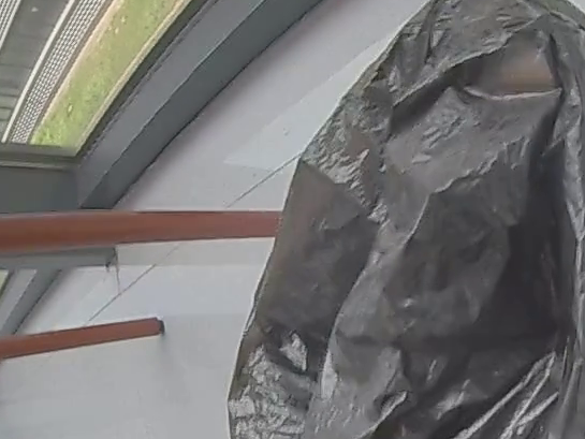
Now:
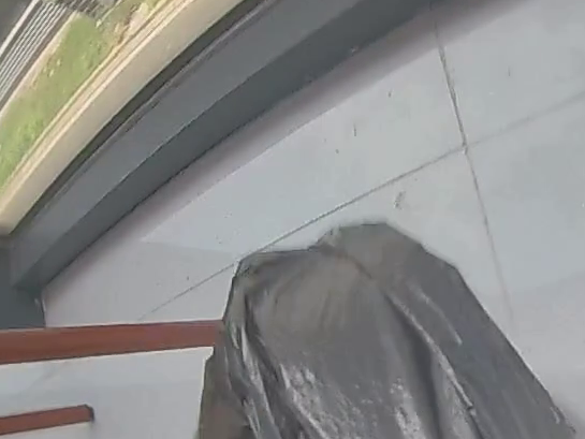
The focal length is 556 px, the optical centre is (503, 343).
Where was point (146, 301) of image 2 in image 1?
[213, 204]
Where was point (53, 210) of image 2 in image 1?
[117, 126]
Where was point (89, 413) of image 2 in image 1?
[159, 326]
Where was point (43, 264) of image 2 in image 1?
[110, 180]
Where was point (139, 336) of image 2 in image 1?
[206, 223]
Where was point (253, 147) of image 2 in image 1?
[319, 34]
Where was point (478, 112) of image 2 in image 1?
out of view
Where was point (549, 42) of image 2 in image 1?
out of view
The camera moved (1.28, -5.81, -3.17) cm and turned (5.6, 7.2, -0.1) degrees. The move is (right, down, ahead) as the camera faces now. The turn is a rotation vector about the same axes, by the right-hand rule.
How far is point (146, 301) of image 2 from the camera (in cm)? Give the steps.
Same point in image 1: (213, 204)
Lens distortion: too large to triangulate
Estimated depth ≈ 61.4 cm
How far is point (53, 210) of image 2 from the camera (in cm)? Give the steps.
Same point in image 1: (117, 126)
Lens distortion: too large to triangulate
Estimated depth ≈ 63.9 cm
